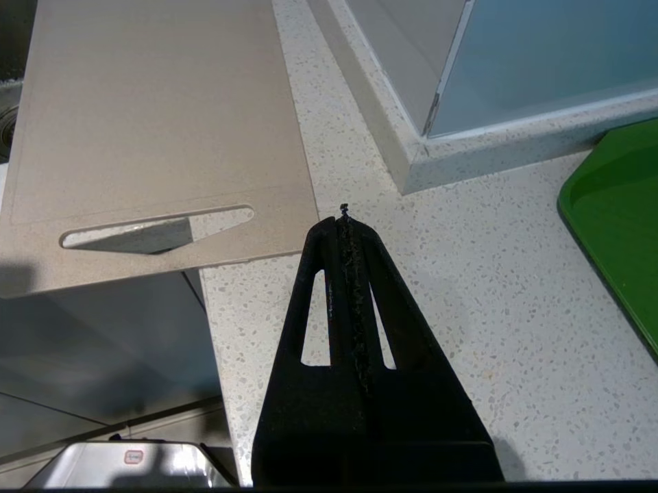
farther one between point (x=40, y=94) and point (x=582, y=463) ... Point (x=40, y=94)
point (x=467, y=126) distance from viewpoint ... 34.3 cm
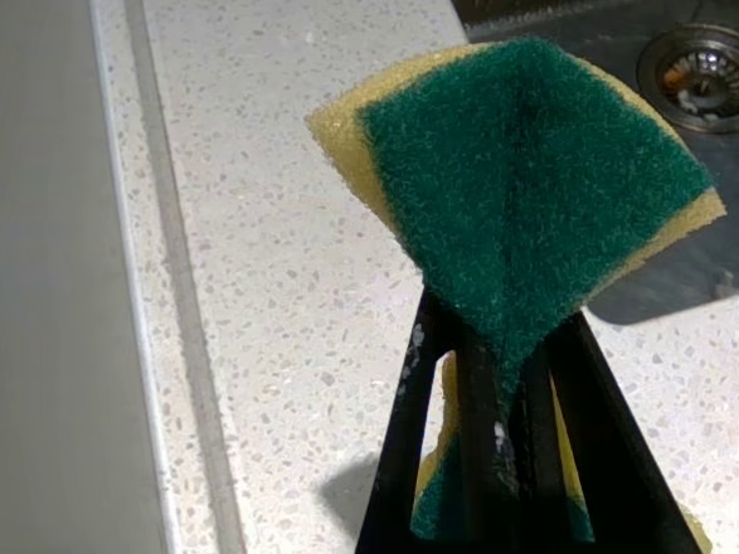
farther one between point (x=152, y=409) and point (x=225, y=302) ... Point (x=225, y=302)
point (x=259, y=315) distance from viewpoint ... 32.5 cm
